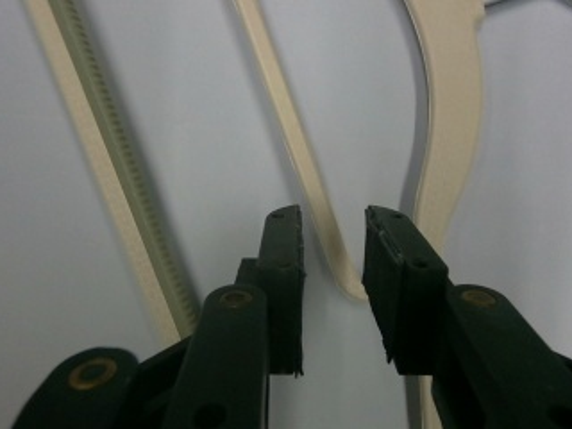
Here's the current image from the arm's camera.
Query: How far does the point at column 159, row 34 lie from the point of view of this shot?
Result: 10.1 cm
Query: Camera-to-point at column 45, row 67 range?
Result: 10.1 cm
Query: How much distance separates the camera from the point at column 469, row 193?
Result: 11.3 cm
